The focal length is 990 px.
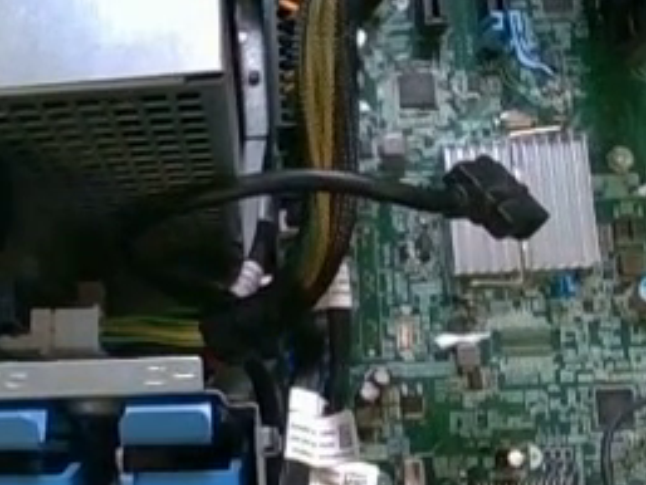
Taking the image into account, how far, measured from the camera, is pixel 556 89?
346 mm

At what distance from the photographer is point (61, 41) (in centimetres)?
18.5

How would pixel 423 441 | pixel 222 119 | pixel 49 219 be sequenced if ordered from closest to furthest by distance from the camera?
pixel 222 119, pixel 49 219, pixel 423 441

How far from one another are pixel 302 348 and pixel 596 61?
5.80 inches

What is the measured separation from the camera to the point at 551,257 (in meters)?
0.323

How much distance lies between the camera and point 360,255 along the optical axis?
12.94 inches

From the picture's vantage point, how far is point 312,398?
261 mm

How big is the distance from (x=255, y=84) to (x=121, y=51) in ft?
0.563

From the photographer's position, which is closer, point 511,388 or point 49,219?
point 49,219

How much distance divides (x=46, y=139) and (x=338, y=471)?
0.114m

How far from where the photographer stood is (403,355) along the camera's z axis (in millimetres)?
322

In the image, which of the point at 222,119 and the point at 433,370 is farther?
the point at 433,370

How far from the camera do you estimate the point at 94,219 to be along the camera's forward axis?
0.879 feet

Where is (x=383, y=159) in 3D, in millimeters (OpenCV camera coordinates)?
(19, -27, 337)

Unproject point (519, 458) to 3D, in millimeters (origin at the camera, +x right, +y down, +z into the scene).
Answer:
(58, 65, 307)

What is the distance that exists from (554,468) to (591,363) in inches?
1.38

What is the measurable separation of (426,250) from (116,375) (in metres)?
0.167

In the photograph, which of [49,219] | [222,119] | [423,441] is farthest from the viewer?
[423,441]

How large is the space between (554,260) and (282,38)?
10.8cm

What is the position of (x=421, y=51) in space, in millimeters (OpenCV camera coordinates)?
(31, -63, 347)

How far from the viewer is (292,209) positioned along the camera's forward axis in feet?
1.059

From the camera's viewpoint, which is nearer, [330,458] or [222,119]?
[222,119]

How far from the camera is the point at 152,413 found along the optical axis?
0.571 feet
